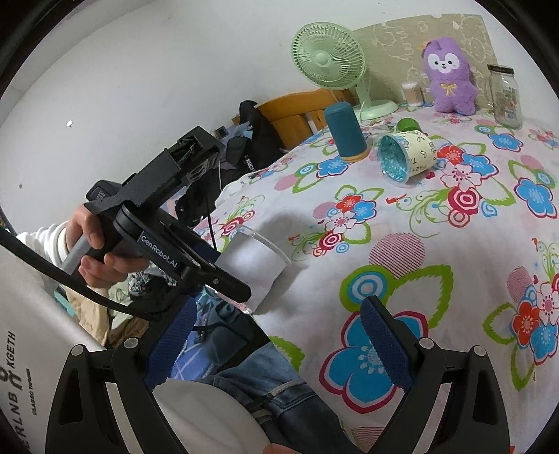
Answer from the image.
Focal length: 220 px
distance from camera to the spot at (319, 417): 21.6 cm
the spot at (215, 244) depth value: 37.2 cm
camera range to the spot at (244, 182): 72.3 cm
